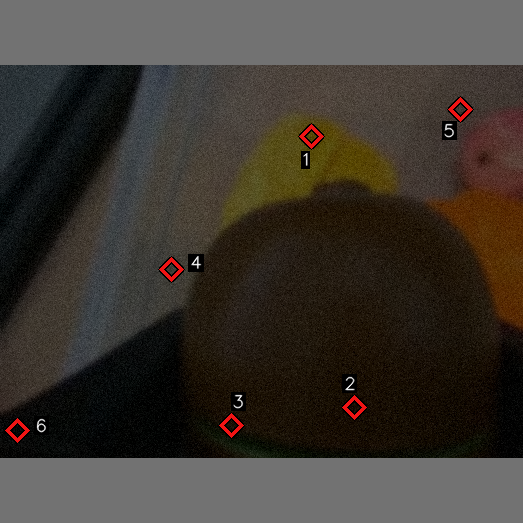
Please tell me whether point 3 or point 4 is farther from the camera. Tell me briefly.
Probably point 4.
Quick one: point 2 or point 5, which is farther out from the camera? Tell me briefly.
Looks like point 5.
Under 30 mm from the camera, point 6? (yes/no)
No.
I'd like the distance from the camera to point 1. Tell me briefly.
It's roughly 150 mm from the lens.
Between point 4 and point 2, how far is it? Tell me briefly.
Close to 128 mm.
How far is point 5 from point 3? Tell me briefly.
155 mm
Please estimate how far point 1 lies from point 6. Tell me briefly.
approx 110 mm
